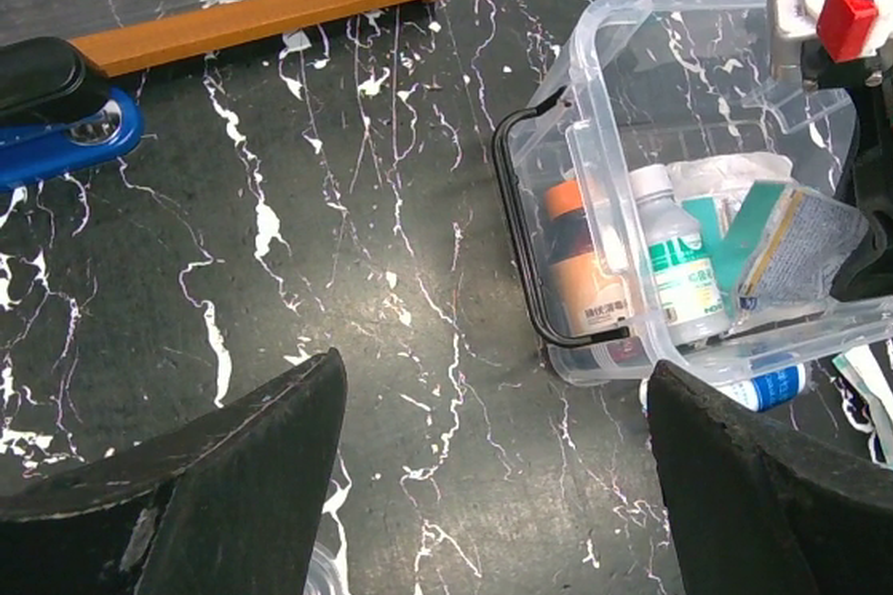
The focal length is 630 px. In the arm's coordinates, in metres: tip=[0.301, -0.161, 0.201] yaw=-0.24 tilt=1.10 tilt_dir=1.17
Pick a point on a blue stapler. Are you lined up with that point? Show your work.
Blue stapler: at (64, 122)
Going straight down, the gripper lands at: (385, 400)
Gap right in the image ≈ -0.150 m
Gap up in the image ≈ 0.115 m
Image right, in the arm's axes = (cos(yaw), sin(yaw)) = (cos(-0.24), sin(-0.24)) = (0.971, -0.238)
Image up, in the arm's axes = (-sin(yaw), cos(yaw)) = (0.238, 0.971)
Move = gap right * image right + gap up * image up = -0.150 * (0.971, -0.238) + 0.115 * (0.238, 0.971) = (-0.118, 0.147) m
Target = tip + move = (0.301, -0.161) + (-0.118, 0.147) = (0.183, -0.014) m
Distance to move = sqrt((-0.118)^2 + 0.147^2) = 0.189 m
Lined up (within 0.02 m)? 0.189 >= 0.02, so no
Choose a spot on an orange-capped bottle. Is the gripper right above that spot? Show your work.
Orange-capped bottle: at (580, 258)
Going straight down, the gripper lands at: (385, 400)
Gap right in the image ≈ 0.089 m
Gap up in the image ≈ 0.071 m
Image right, in the arm's axes = (cos(yaw), sin(yaw)) = (cos(-0.24), sin(-0.24)) = (0.971, -0.238)
Image up, in the arm's axes = (-sin(yaw), cos(yaw)) = (0.238, 0.971)
Move = gap right * image right + gap up * image up = 0.089 * (0.971, -0.238) + 0.071 * (0.238, 0.971) = (0.103, 0.048) m
Target = tip + move = (0.301, -0.161) + (0.103, 0.048) = (0.404, -0.113) m
Distance to move = sqrt(0.103^2 + 0.048^2) = 0.114 m
Lined up (within 0.02 m)? 0.114 >= 0.02, so no
